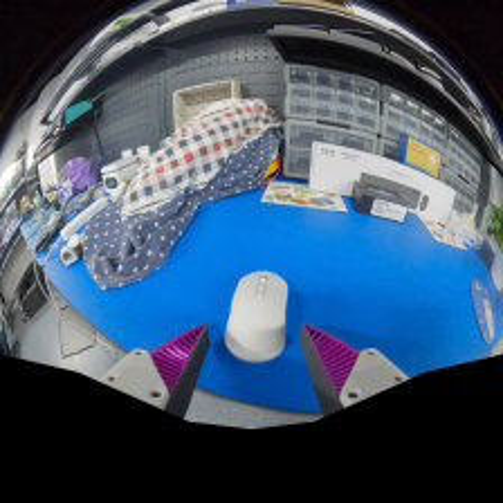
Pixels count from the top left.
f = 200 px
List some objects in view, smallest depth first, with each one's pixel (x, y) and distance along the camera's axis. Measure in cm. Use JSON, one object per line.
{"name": "white computer mouse", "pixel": [259, 306], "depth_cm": 19.8}
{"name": "checkered polka dot cloth", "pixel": [117, 250], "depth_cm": 31.3}
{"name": "checkered polka dot cloth", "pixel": [196, 151], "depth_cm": 37.6}
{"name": "small black box", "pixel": [367, 198], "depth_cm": 39.1}
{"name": "clear plastic drawer cabinet", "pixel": [387, 147], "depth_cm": 40.6}
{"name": "white product box", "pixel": [335, 169], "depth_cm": 45.5}
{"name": "clear plastic drawer cabinet", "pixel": [299, 135], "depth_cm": 48.0}
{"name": "beige fabric basket", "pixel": [187, 104], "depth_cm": 59.0}

